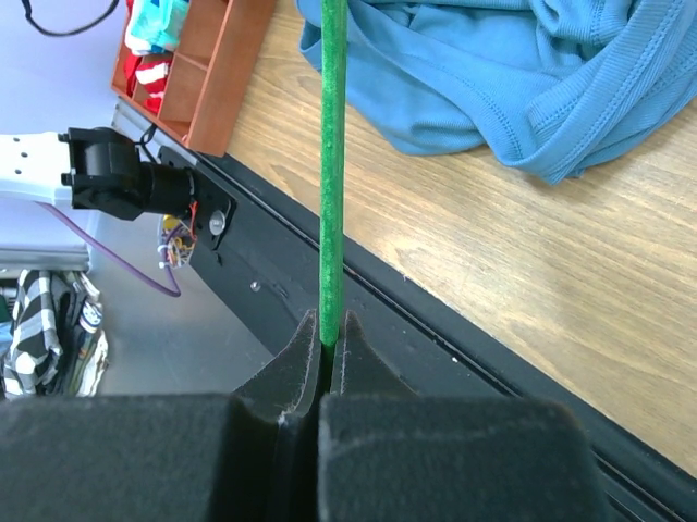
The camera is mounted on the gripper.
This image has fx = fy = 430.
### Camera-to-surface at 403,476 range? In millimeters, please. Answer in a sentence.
The distance between the camera and the surface at 403,476 comes out to 30 mm.

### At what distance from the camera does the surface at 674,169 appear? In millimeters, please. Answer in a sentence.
The distance between the lens and the surface at 674,169 is 243 mm.

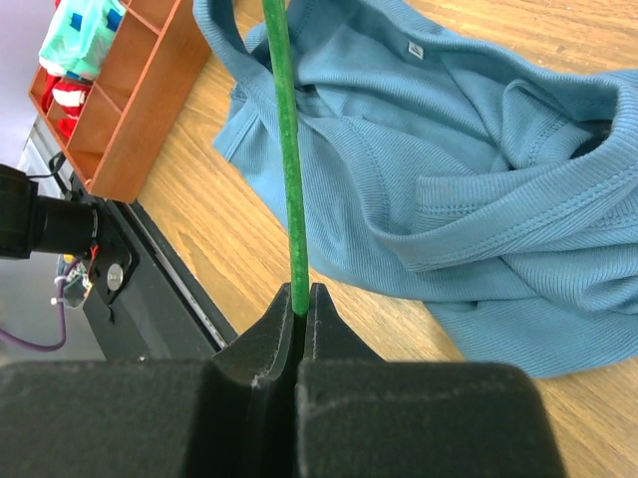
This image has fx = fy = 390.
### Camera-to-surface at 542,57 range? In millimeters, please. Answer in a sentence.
The distance between the camera and the surface at 542,57 comes out to 218 mm.

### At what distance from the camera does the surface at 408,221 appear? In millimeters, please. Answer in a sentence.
The distance between the lens and the surface at 408,221 is 206 mm.

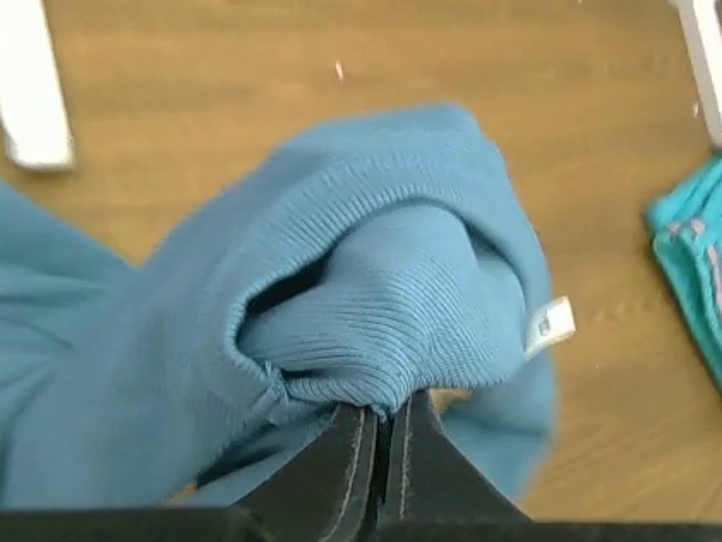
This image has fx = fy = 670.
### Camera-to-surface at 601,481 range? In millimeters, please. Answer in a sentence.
The distance between the camera and the surface at 601,481 comes out to 472 mm.

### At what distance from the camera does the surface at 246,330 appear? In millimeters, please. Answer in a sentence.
The distance between the lens and the surface at 246,330 is 140 mm.

